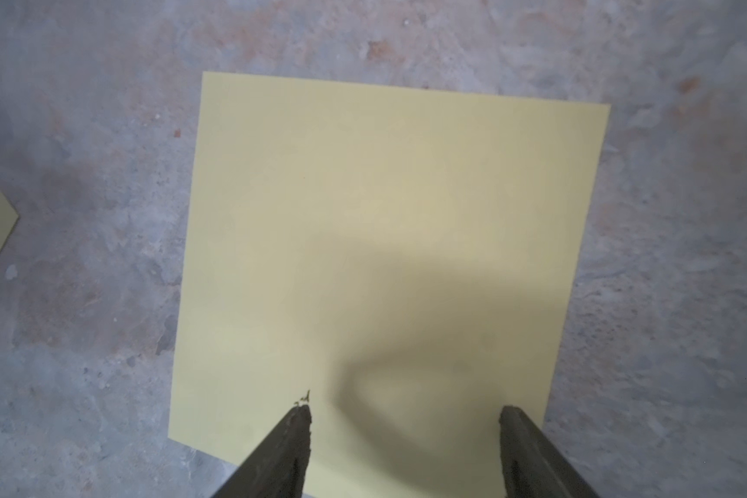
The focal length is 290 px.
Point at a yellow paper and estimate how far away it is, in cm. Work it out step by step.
Position in the image: (388, 211)
Edges: (184, 273), (564, 312)
Span in pixels = sqrt((564 - 184)^2 + (312 - 273)^2) = 382 px
True span: about 14.6 cm
Distance = focal length * true span / span in pixels = 290 * 14.6 / 382 = 11.1 cm
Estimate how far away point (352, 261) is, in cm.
10.6
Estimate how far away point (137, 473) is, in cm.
13.2
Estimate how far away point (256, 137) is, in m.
0.112
